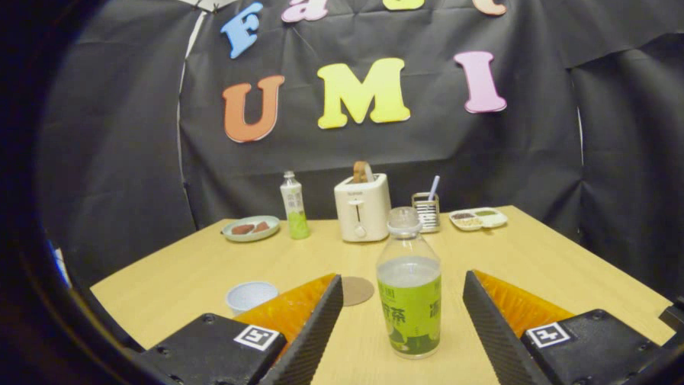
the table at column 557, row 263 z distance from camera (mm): 296
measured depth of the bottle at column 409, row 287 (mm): 189
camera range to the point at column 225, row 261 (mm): 563
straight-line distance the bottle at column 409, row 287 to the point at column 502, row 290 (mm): 97
